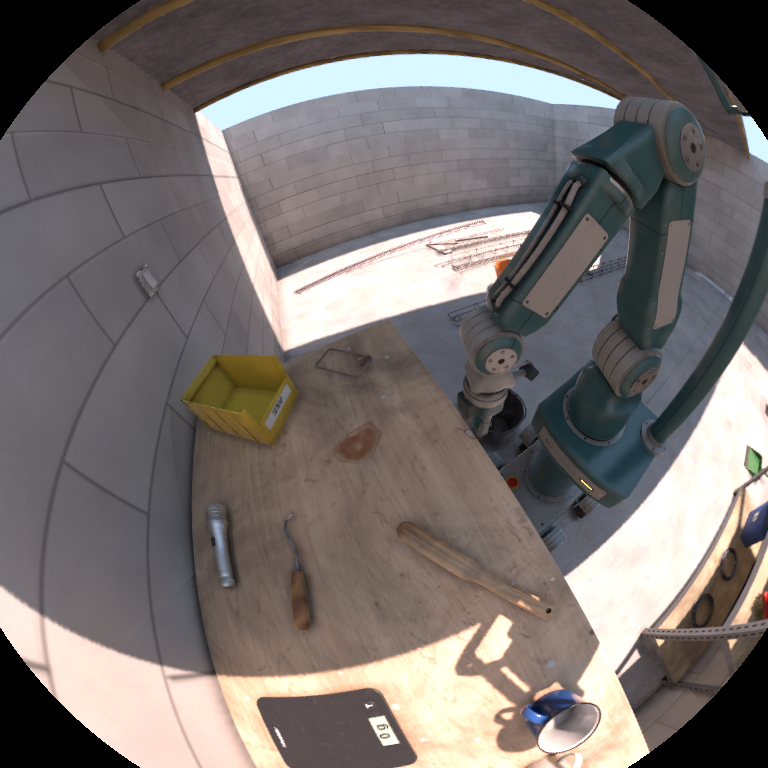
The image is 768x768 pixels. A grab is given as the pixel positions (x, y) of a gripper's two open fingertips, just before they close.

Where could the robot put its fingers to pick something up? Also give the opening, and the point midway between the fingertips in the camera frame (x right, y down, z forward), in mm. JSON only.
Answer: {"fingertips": [[463, 588], [482, 560]], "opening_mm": 49, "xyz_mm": [128, 272, 311]}

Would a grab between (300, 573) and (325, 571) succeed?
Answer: No

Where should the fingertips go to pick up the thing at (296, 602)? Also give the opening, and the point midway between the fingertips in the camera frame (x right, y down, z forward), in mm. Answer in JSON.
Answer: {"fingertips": [[284, 604], [324, 610]], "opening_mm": 71, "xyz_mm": [-124, 348, 313]}

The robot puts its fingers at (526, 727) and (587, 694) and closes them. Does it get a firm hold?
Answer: Yes

